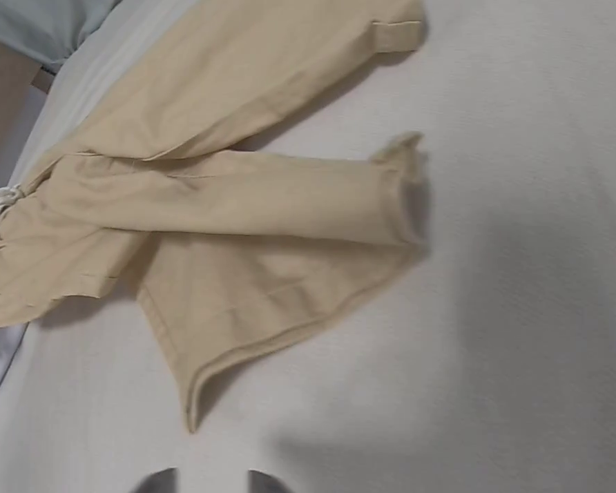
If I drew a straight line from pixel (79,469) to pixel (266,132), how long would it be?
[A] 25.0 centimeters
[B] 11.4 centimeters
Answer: A
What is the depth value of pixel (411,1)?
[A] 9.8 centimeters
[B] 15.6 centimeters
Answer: B
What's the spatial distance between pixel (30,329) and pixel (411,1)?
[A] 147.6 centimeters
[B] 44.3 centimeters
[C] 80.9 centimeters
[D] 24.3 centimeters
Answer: B
